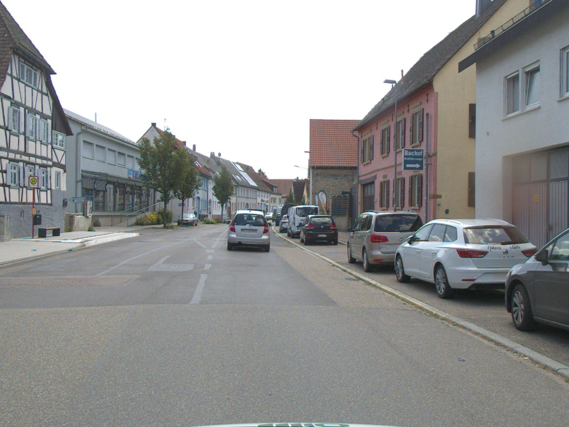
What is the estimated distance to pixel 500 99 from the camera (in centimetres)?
2018

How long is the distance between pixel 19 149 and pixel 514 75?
75.3 feet

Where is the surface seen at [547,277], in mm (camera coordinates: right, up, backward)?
(3326, -771, -7350)

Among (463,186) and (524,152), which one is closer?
(524,152)

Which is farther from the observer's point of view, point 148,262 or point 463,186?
point 463,186

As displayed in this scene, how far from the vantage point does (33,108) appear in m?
30.5

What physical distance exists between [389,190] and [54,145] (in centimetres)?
2008

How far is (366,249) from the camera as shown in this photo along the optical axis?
16195 mm

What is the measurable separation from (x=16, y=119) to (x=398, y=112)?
66.8 feet

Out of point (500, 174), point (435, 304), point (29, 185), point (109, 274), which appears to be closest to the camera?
point (435, 304)

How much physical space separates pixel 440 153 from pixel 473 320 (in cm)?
1966

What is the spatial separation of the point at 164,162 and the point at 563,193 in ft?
139

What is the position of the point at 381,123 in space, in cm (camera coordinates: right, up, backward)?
(608, 542, -3626)

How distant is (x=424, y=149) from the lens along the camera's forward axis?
27.7 m

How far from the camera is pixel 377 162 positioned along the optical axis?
122 feet

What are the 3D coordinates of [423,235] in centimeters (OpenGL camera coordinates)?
(304, -46, -1264)

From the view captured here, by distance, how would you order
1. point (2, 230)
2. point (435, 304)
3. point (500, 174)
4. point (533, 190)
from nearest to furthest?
1. point (435, 304)
2. point (533, 190)
3. point (500, 174)
4. point (2, 230)

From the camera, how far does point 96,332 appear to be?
710 cm

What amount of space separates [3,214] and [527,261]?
2535 cm

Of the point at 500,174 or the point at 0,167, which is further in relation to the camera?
the point at 0,167

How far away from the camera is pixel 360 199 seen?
4164cm

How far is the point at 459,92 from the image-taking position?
27219mm

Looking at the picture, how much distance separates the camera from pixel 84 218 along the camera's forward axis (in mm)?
39310
